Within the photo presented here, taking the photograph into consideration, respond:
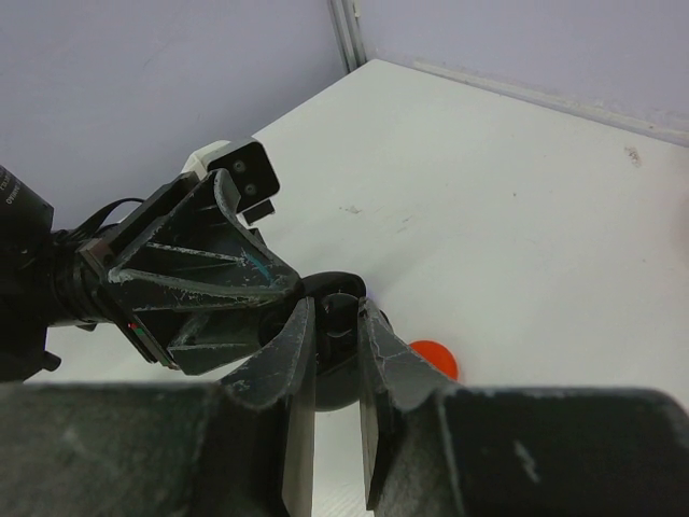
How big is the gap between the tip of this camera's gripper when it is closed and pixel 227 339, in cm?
6.2

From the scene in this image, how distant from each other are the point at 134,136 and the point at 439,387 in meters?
0.65

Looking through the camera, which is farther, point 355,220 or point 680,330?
point 355,220

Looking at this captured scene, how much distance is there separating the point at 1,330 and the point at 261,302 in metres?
0.17

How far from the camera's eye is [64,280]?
22.3 centimetres

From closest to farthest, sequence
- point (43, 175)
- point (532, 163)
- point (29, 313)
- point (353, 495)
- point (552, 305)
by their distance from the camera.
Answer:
point (29, 313), point (353, 495), point (552, 305), point (532, 163), point (43, 175)

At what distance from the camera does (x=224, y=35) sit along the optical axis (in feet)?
1.98

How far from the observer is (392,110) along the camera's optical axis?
23.30 inches

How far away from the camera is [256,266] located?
7.00 inches

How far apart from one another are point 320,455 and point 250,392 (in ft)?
0.89

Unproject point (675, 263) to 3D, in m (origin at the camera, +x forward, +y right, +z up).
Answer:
(0.338, 0.269, -0.003)

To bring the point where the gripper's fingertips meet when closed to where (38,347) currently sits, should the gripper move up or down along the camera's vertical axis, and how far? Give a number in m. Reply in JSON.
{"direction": "down", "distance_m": 0.035}

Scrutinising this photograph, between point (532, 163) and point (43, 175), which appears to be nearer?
point (532, 163)

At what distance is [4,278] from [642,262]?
0.44 meters

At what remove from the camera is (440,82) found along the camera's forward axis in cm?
60.6

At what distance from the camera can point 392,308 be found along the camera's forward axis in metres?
0.38

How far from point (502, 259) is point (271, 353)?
331mm

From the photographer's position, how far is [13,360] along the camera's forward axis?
0.24 m

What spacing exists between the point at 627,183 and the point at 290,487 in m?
0.45

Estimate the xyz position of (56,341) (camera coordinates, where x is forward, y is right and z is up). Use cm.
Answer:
(46.3, -32.1, -9.1)

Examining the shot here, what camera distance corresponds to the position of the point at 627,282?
1.107ft

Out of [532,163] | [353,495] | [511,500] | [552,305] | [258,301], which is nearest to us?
[511,500]

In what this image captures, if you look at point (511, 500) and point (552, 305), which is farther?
point (552, 305)

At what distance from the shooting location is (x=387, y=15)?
2.064 feet

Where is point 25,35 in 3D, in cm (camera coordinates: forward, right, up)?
(47.7, -36.6, 25.7)

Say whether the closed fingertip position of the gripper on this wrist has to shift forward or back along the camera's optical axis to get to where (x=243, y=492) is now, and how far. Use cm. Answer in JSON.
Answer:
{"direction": "back", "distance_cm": 10.3}

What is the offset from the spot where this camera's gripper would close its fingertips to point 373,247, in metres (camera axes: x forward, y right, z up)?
(0.284, 0.031, 0.030)
